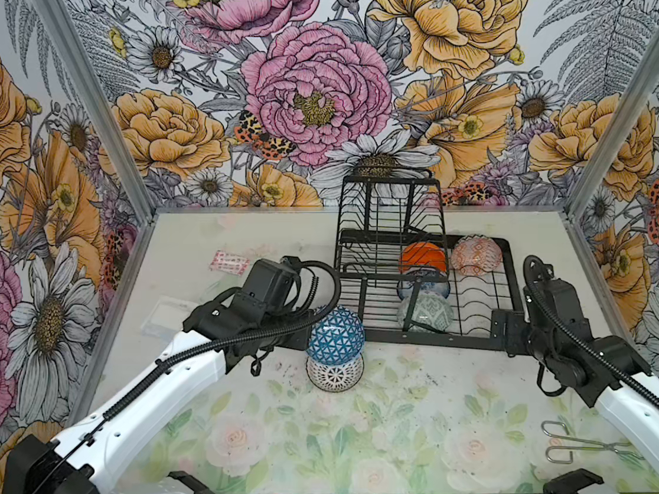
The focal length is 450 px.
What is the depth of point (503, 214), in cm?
125.6
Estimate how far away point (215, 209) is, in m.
1.279
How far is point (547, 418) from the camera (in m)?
0.877
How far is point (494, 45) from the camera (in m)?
0.938
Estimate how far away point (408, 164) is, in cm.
116.9
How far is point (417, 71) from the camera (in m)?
0.977
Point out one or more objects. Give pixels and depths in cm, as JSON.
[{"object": "red patterned bowl", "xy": [475, 253], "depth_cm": 109.8}, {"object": "metal tongs", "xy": [543, 423], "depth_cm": 86.8}]
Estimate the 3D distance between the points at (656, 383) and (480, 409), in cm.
42.0
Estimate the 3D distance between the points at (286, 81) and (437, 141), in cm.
39.5
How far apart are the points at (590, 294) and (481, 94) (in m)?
0.542
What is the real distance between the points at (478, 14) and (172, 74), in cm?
65.2
